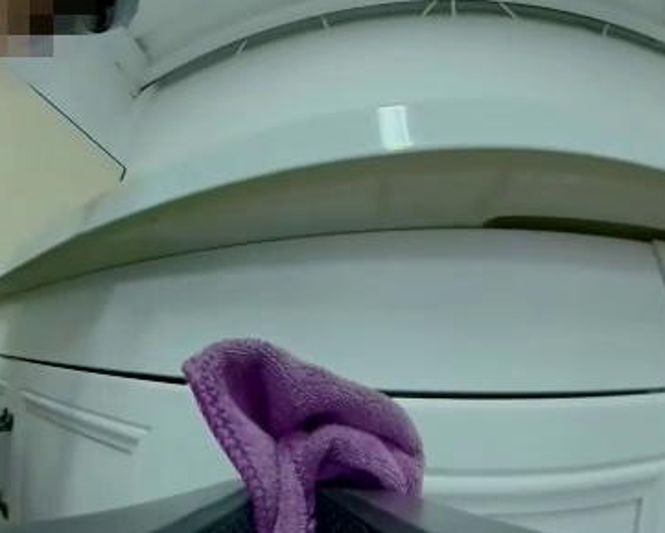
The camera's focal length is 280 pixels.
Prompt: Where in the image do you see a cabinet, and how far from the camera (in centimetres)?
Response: [489, 321], 13.0 centimeters

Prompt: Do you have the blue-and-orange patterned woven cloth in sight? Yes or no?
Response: No

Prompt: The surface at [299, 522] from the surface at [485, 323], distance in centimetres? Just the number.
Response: 12.2

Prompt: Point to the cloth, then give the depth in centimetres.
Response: [290, 485], 7.0 centimeters

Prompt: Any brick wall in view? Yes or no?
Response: No

